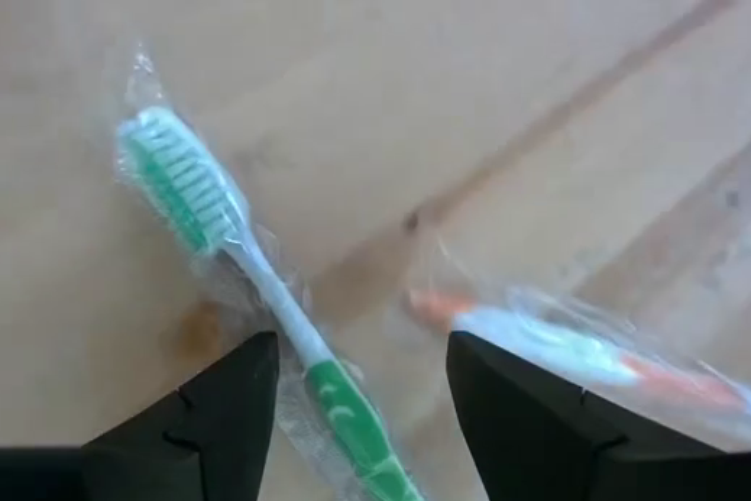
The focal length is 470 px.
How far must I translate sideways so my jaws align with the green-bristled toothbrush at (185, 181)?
left: 0.037 m
